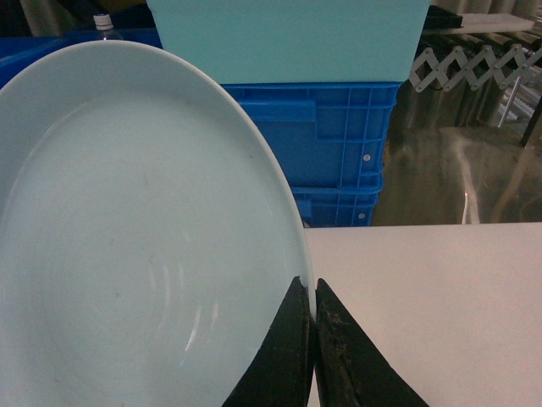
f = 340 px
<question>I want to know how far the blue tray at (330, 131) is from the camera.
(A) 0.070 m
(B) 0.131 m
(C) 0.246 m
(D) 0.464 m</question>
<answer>D</answer>
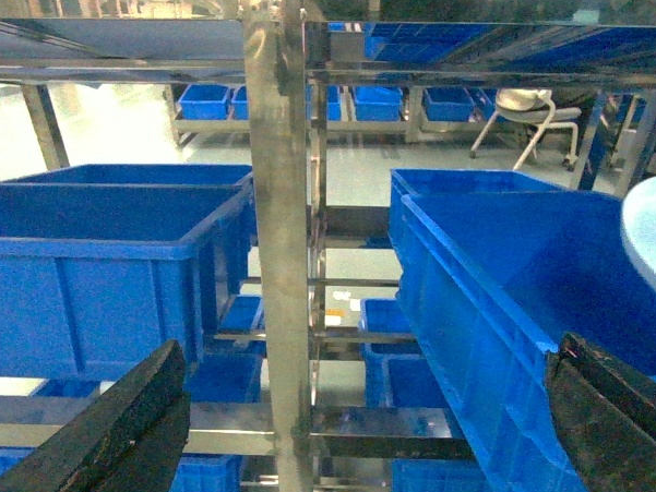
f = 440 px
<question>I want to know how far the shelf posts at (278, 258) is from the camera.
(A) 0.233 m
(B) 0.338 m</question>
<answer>B</answer>
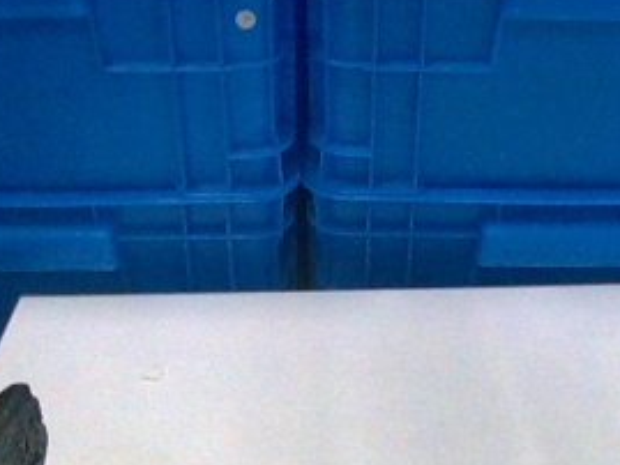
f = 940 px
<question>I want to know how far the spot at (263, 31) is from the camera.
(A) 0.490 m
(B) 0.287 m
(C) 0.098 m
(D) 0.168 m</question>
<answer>A</answer>
